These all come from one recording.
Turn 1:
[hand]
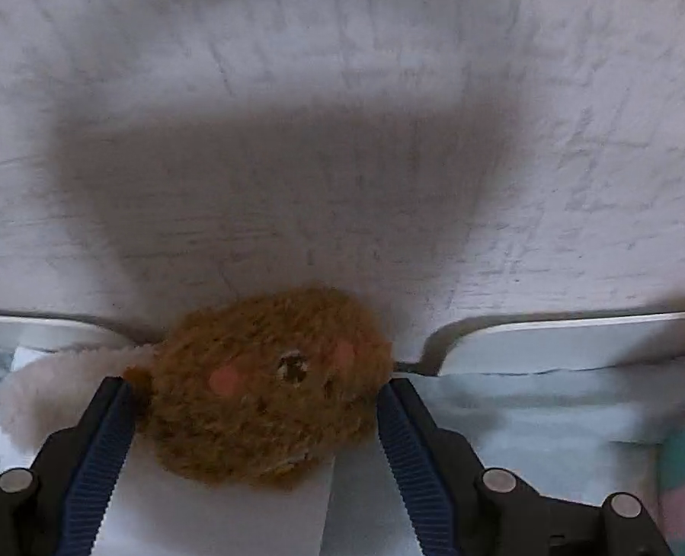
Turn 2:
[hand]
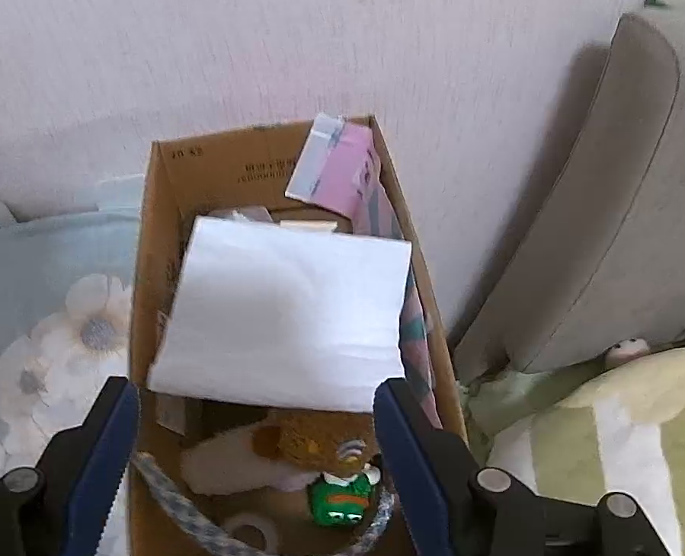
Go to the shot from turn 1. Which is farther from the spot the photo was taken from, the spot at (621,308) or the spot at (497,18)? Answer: the spot at (621,308)
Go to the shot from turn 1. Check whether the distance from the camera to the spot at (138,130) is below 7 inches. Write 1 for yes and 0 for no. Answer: 1
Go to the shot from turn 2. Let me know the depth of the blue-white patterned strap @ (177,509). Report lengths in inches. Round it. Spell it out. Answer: seven inches
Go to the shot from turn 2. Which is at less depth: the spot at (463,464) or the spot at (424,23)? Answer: the spot at (463,464)
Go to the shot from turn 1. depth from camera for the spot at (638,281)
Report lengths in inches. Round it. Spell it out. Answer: five inches
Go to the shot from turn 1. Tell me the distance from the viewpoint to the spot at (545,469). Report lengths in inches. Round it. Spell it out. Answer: six inches
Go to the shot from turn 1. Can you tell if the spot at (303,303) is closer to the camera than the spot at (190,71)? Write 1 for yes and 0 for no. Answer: 0
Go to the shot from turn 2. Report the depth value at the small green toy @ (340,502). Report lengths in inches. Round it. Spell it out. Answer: ten inches
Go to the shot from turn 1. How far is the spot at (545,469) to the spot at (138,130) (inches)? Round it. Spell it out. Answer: seven inches
